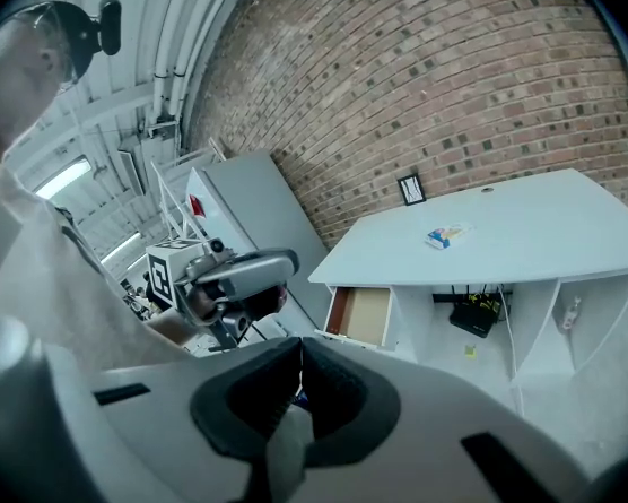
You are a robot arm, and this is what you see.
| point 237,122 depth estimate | 1148 mm |
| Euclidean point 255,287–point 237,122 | 1586 mm |
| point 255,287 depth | 157 mm |
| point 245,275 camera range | 153 mm |
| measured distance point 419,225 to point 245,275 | 717 mm |
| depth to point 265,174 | 1088 mm |
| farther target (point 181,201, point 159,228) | point 159,228 |
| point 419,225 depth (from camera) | 649 mm |
